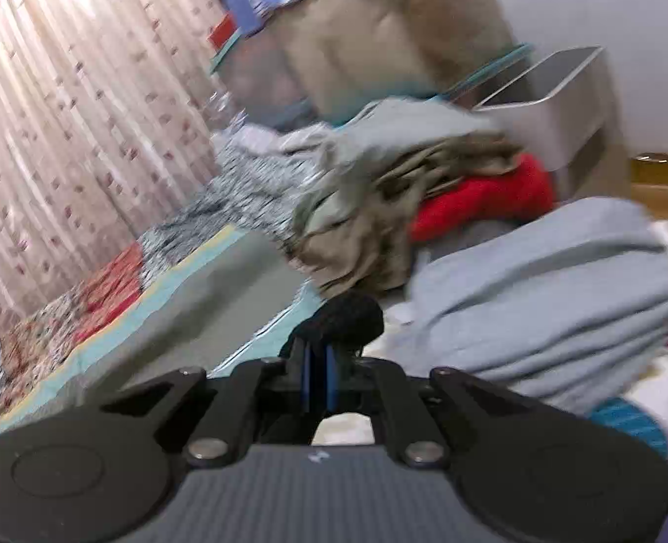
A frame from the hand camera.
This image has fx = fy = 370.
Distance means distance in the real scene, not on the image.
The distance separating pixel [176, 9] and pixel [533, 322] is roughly 1.498 m.
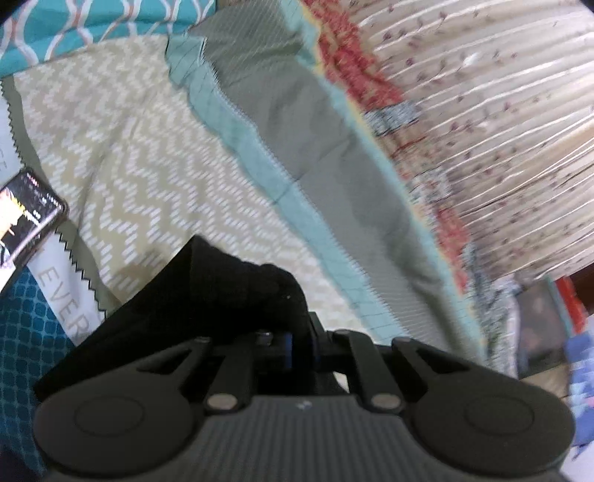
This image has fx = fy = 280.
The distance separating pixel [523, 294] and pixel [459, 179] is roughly 0.743 m.
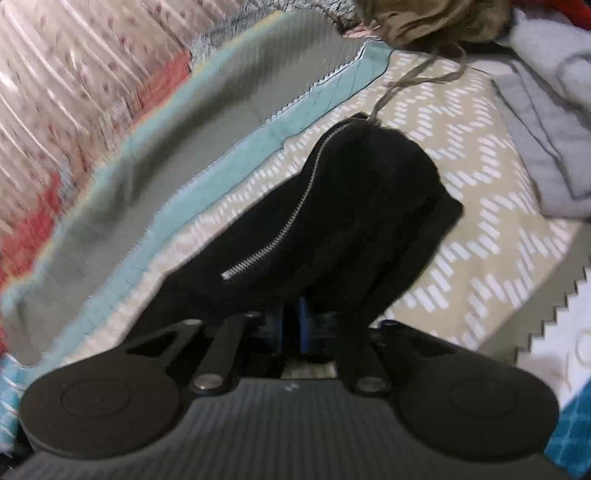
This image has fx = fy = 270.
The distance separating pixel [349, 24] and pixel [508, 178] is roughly 0.411 m.
